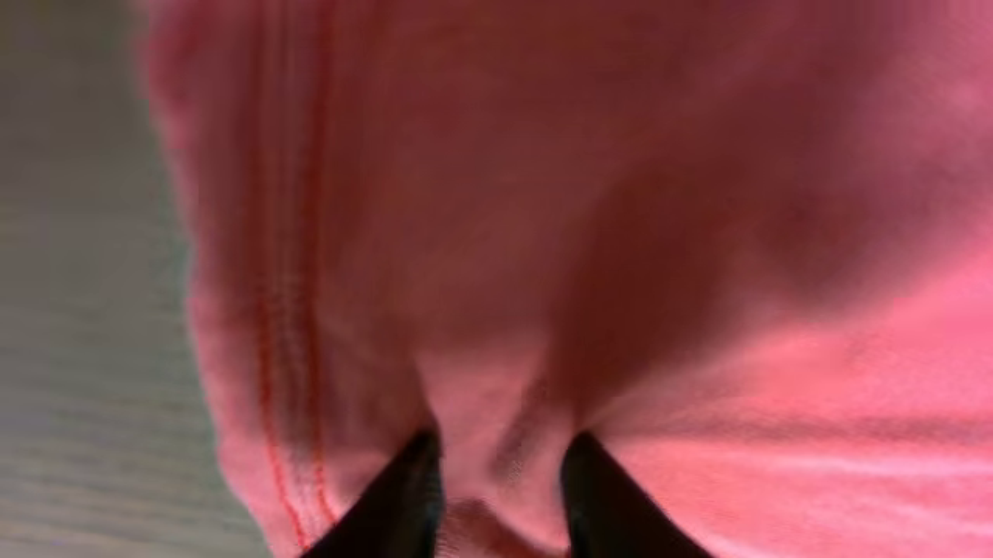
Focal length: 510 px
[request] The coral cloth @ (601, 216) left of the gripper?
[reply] no
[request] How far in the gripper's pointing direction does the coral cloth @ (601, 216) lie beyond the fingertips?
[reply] 11 millimetres
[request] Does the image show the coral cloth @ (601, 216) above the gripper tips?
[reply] yes
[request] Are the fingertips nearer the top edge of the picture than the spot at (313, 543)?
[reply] yes
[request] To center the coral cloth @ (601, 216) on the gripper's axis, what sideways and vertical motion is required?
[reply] right 18 millimetres / up 44 millimetres
